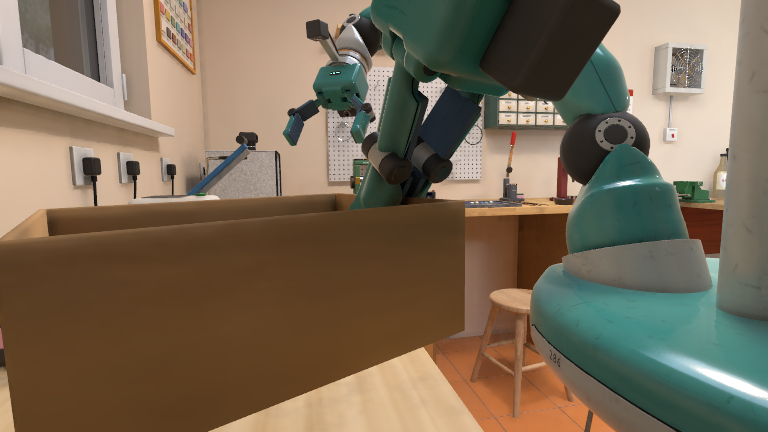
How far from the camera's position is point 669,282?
424mm

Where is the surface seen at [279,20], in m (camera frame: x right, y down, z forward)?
(-0.542, -1.014, 2.015)

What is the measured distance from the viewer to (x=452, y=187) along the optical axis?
7.575ft

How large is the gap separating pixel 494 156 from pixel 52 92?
6.846ft

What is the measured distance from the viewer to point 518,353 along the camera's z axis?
164.3 centimetres

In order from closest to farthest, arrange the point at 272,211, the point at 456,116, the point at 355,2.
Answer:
the point at 456,116 → the point at 272,211 → the point at 355,2

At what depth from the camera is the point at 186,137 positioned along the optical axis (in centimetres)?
168.0

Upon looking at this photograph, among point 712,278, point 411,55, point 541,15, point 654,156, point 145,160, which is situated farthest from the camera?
point 654,156

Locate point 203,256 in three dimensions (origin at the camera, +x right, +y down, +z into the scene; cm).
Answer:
(-5.0, 1.1, 10.7)

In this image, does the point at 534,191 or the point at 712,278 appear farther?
the point at 534,191

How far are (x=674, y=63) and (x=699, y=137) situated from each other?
56.1cm

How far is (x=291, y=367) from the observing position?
12.6 cm

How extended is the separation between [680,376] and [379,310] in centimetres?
26.6

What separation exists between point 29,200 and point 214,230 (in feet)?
2.728

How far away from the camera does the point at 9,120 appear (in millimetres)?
654

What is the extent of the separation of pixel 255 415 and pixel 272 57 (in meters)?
2.074

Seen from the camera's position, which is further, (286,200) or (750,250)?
(750,250)

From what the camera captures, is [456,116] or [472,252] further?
[472,252]

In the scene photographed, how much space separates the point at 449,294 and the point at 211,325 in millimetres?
98

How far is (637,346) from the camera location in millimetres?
319

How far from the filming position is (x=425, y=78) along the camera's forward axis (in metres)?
0.151

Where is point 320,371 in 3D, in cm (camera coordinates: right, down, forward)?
(-2.2, 5.3, 13.3)

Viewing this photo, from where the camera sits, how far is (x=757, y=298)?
34.7 cm
